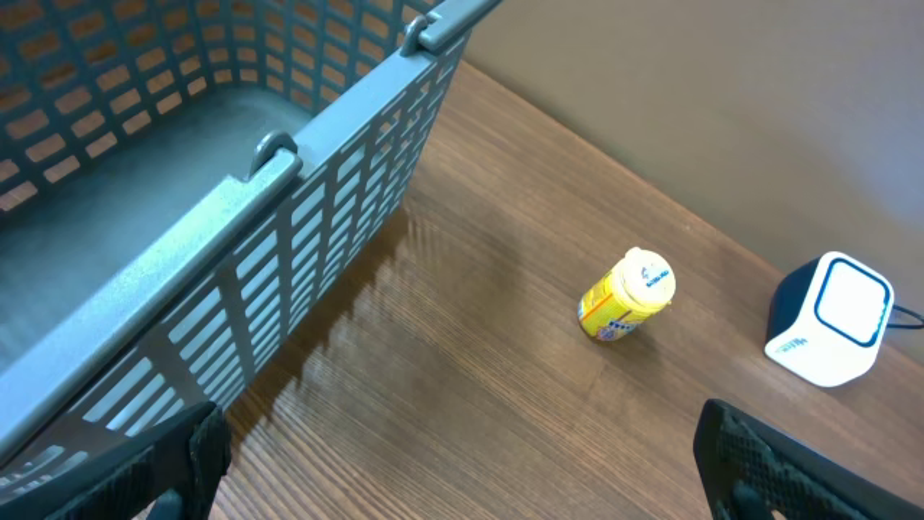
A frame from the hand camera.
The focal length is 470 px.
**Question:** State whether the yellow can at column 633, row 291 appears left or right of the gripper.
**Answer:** My answer: right.

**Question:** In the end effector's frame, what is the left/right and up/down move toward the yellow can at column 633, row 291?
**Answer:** You'd move 14.9cm right and 13.2cm down.

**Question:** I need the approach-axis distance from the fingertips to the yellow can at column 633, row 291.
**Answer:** About 28.6cm.

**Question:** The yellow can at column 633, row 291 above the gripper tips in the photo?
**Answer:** Yes.

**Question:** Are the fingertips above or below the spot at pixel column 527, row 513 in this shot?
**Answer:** The fingertips appear above the spot at pixel column 527, row 513 in the shot.

